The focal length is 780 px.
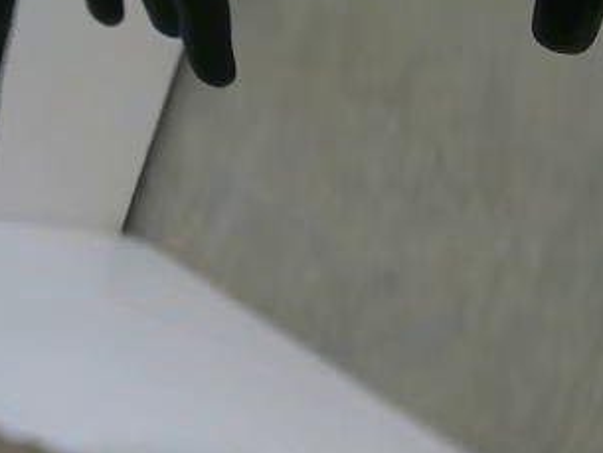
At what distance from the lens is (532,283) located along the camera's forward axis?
0.64 metres

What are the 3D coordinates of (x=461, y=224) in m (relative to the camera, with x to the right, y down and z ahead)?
(0.142, -0.001, 0.689)

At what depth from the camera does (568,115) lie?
622mm

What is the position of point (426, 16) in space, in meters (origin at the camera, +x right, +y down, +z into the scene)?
(0.114, -0.191, 0.718)

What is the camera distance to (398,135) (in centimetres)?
73.8

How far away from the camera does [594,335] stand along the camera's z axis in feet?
1.98

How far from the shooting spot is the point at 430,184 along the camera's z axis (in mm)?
713

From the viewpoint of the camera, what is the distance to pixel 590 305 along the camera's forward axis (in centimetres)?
60.6

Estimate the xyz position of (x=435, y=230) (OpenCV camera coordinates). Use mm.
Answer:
(123, 4, 708)

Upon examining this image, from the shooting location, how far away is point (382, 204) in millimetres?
750

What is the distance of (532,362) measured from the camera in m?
0.64

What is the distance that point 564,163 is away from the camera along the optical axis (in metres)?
0.62
